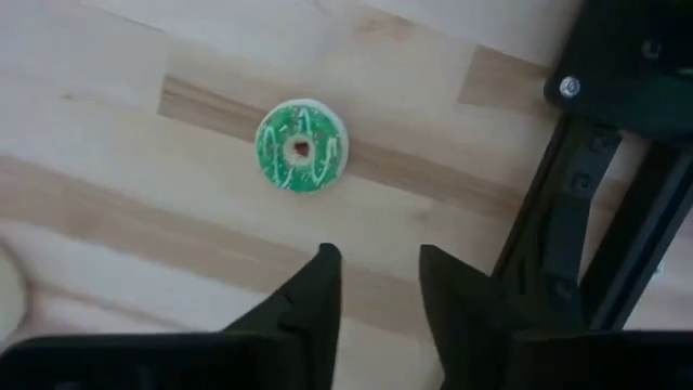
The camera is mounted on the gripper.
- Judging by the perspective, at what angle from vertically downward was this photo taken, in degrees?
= 14
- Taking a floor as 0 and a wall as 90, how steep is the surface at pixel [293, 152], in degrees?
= 7
